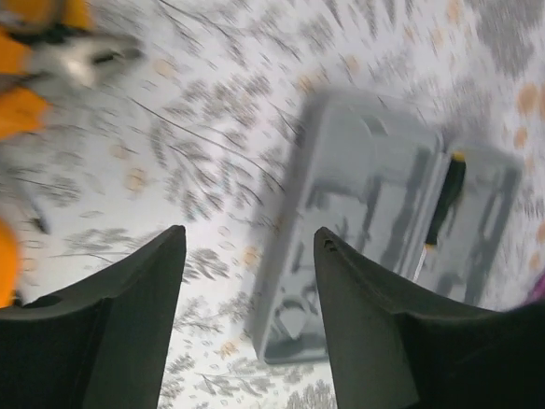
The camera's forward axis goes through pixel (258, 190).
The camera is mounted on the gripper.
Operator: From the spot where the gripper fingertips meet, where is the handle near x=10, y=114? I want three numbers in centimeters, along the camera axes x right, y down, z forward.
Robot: (-10.7, -5.2, 1.2)
